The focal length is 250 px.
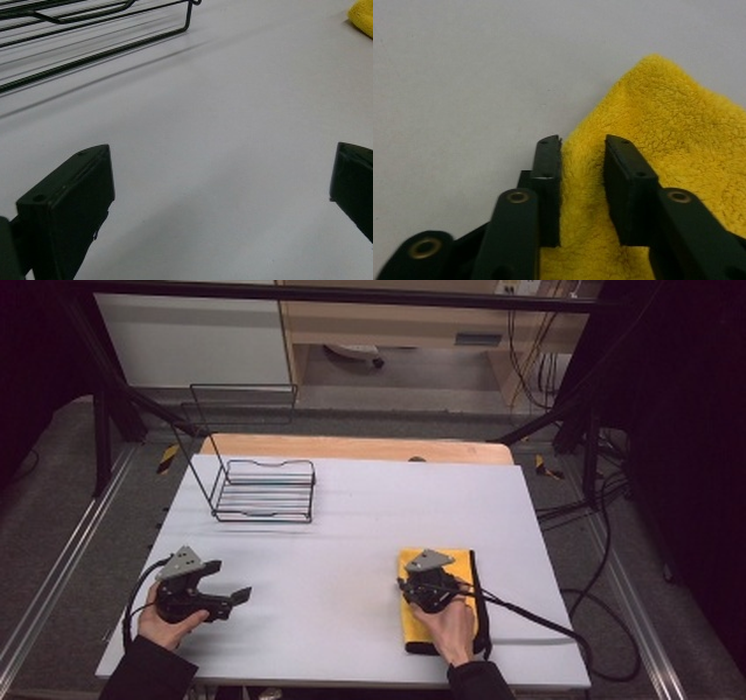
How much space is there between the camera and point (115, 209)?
0.144m

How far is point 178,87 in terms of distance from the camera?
0.685 feet

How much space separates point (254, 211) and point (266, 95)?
106 millimetres

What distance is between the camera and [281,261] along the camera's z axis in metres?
0.133

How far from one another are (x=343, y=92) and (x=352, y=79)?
0.027 metres

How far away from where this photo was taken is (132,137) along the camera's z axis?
175 millimetres

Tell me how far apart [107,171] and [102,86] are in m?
0.132

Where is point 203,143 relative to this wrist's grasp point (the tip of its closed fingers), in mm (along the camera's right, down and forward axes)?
(-2, -5, 64)

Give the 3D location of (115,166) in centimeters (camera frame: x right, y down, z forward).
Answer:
(-4.4, 1.7, 16.1)

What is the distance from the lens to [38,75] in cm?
20.4

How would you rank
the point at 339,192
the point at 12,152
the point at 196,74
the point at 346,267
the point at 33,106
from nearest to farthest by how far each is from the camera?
1. the point at 339,192
2. the point at 346,267
3. the point at 12,152
4. the point at 33,106
5. the point at 196,74

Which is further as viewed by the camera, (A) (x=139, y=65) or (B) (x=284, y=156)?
(A) (x=139, y=65)

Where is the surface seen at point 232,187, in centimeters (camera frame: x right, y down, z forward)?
(2.9, 3.0, 15.8)

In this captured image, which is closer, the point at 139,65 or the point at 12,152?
the point at 12,152

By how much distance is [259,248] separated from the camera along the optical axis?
0.137 meters

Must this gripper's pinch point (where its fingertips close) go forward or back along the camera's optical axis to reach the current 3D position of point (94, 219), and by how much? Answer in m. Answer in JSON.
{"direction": "back", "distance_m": 0.033}

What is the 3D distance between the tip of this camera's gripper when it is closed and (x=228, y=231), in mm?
53

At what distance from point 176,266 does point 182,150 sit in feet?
0.238

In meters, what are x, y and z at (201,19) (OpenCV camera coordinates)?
(0.016, -0.133, 0.278)

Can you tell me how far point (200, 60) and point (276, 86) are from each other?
0.074 m

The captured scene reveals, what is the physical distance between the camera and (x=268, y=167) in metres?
0.169

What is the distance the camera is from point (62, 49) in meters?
0.226

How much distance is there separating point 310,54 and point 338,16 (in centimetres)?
11.1

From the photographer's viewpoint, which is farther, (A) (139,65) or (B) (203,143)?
(A) (139,65)

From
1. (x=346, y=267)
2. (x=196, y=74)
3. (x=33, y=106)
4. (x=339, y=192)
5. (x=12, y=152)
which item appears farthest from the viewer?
(x=196, y=74)

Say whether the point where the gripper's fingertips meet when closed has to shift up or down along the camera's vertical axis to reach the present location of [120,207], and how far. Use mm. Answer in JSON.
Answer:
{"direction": "down", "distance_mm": 31}

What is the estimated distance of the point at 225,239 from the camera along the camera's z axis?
0.138m
